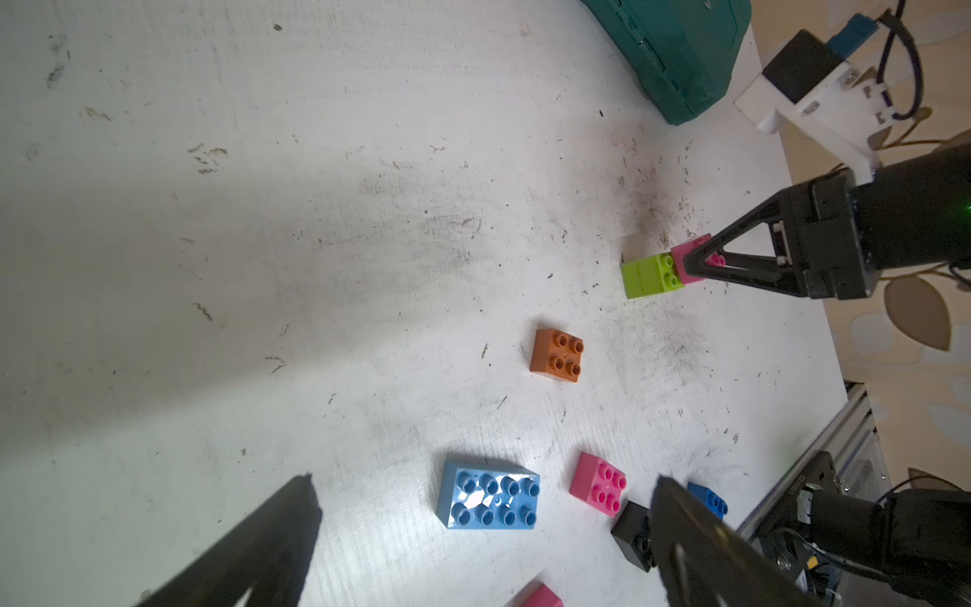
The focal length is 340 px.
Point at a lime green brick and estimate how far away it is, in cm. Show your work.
Pixel: (649, 274)
Opposite edges: (646, 258), (655, 294)
Apparent span = √((655 − 646)² + (294 − 258)²) = 37 px
Actual span ≈ 3.2 cm
Depth = focal length × actual span ÷ apparent span = 340 × 3.2 ÷ 37 = 29.4 cm
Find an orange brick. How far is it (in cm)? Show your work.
Pixel: (558, 348)
Opposite edges: (533, 349), (580, 358)
Apparent span = √((580 − 533)² + (358 − 349)²) = 48 px
Actual span ≈ 3.6 cm
Depth = focal length × actual span ÷ apparent span = 340 × 3.6 ÷ 48 = 25.5 cm
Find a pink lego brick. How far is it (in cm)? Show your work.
Pixel: (598, 485)
Opposite edges: (576, 471), (620, 495)
Apparent span = √((620 − 576)² + (495 − 471)²) = 50 px
Actual span ≈ 3.7 cm
Depth = focal length × actual span ÷ apparent span = 340 × 3.7 ÷ 50 = 25.2 cm
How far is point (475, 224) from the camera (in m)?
0.25
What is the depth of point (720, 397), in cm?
37.0
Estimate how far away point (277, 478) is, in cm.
17.7
